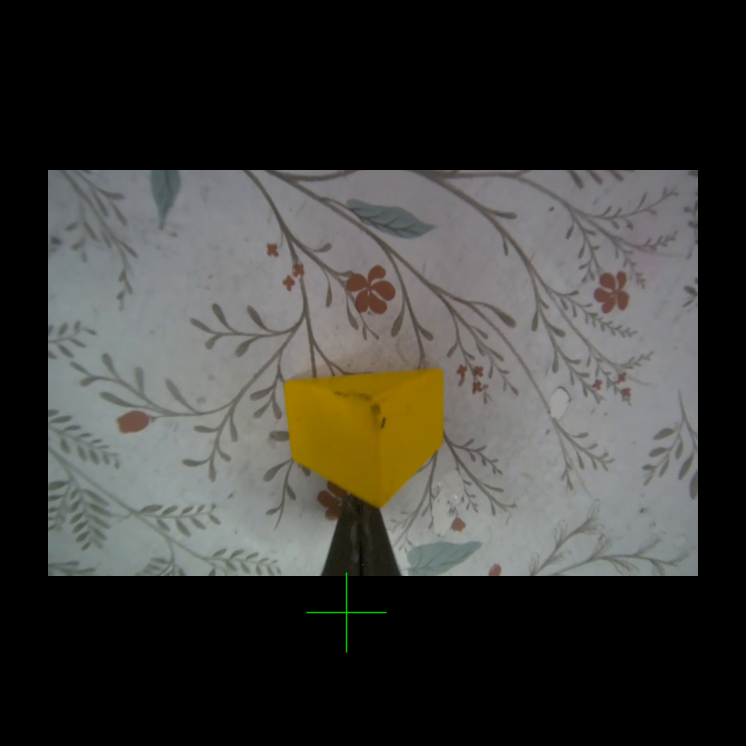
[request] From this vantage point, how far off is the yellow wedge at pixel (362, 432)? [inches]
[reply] about 2.6 inches
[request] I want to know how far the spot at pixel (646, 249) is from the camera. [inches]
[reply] about 3.7 inches
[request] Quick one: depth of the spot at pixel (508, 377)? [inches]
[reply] about 3.8 inches
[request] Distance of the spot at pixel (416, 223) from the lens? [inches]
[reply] about 3.2 inches
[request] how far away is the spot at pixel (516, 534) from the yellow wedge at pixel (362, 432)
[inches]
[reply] about 3.6 inches
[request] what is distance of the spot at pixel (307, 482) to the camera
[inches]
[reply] about 3.7 inches
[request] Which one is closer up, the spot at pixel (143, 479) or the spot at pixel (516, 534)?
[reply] the spot at pixel (143, 479)
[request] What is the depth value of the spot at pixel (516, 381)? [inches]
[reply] about 3.8 inches
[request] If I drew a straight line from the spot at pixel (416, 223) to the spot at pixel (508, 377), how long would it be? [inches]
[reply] about 2.5 inches
